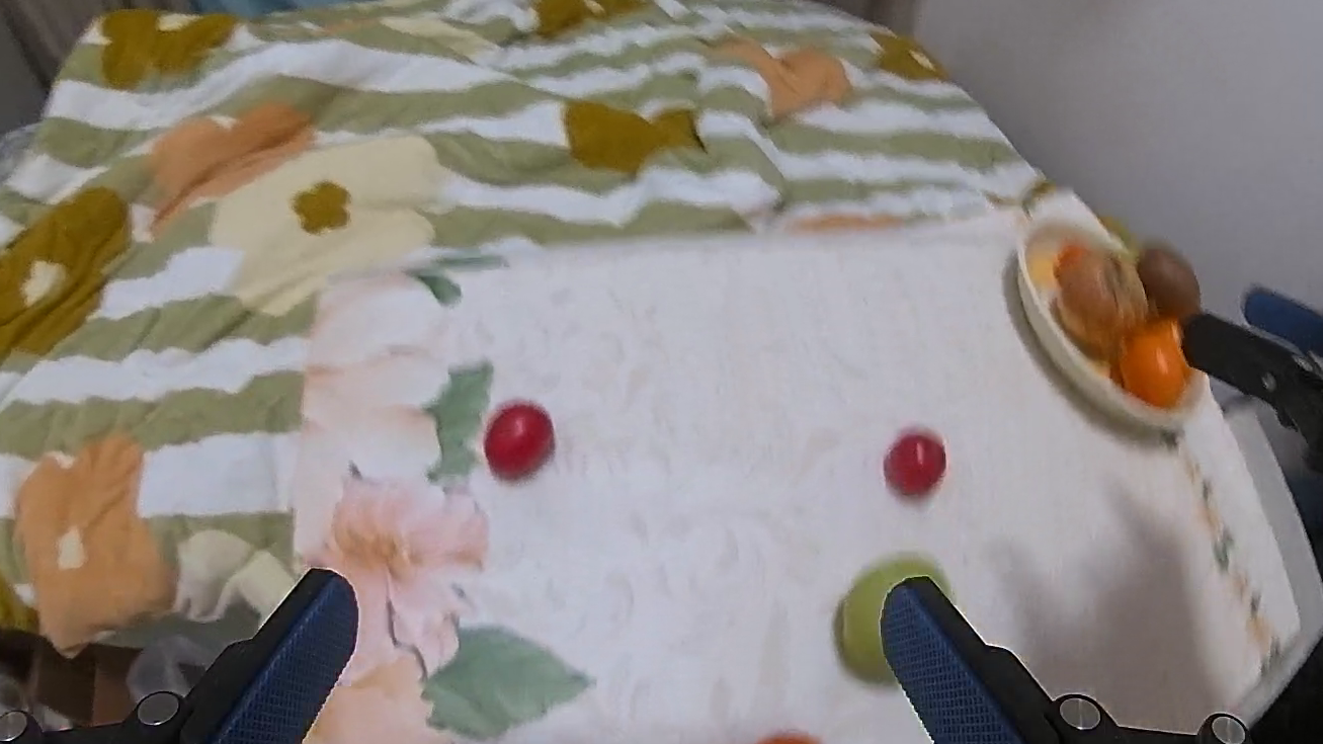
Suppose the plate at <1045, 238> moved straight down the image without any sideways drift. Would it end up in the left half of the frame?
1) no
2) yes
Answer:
1)
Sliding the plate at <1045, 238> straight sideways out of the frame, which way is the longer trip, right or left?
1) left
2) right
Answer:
1)
